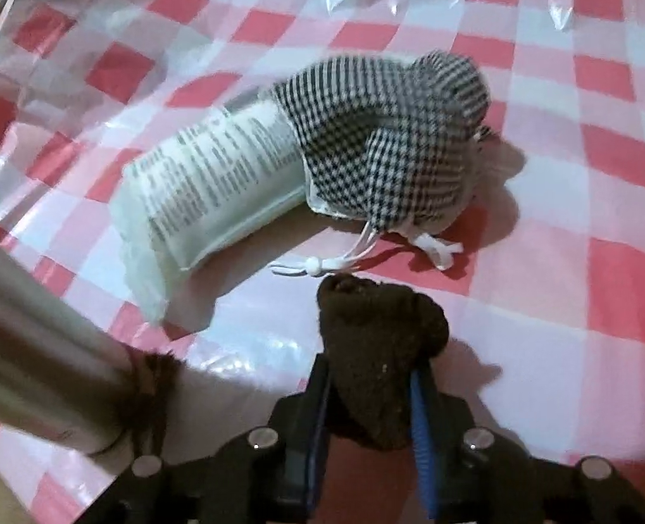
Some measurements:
For the checked drawstring bag at (399, 150) and the white printed tube at (209, 188), whose distance to the camera is larger? -> Farther: the white printed tube
How far do you reckon the white printed tube at (209, 188) is from the checked drawstring bag at (399, 150)? No need to be exact. -> ~89 millimeters
Hey, which is nearer the camera, the dark brown sock at (380, 359) or the surface at (130, 37)? -> The dark brown sock at (380, 359) is closer to the camera.
What distance is the surface at (99, 124) from the camera at? No need to be exact. -> Around 321 millimeters.
Is the surface at (202, 294) nearer the camera than the surface at (619, 0) is? Return a boolean. -> true
How far are the dark brown sock at (380, 359) and the surface at (239, 458) from each other? No need to be exact. -> roughly 50 millimeters
Estimate the true distance between the surface at (202, 407) and the surface at (130, 37). No need to be exact. -> roughly 375 millimeters
